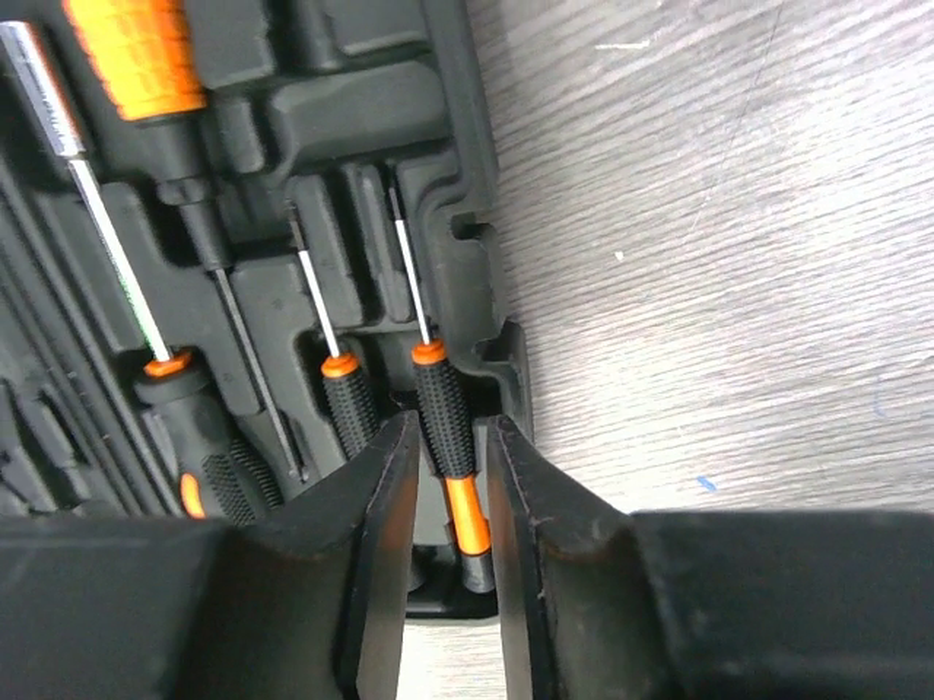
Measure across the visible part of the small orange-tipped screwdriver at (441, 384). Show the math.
Real size ≈ 1.2 cm
Edges: (418, 390), (459, 381)
Size in pixels = √((459 - 418)² + (390 - 381)²) = 42 px
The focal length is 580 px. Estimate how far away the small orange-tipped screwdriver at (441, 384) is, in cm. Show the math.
Distance = focal length · real size / size in pixels = 580 · 1.2 / 42 = 16.6 cm
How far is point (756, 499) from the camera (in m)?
0.191
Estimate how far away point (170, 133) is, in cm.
14.8
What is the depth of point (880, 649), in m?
0.030
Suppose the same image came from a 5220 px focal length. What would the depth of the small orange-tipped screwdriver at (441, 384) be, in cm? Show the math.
Distance = focal length · real size / size in pixels = 5220 · 1.2 / 42 = 149.1 cm
